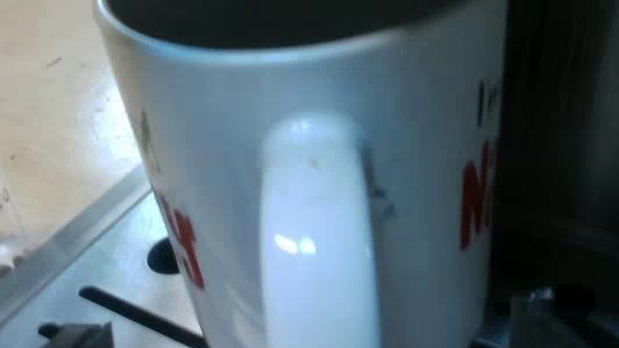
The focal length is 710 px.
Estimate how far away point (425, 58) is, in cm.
11.6
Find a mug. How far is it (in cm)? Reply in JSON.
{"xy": [306, 63], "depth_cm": 10.9}
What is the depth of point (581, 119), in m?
0.184
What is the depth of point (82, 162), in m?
0.364
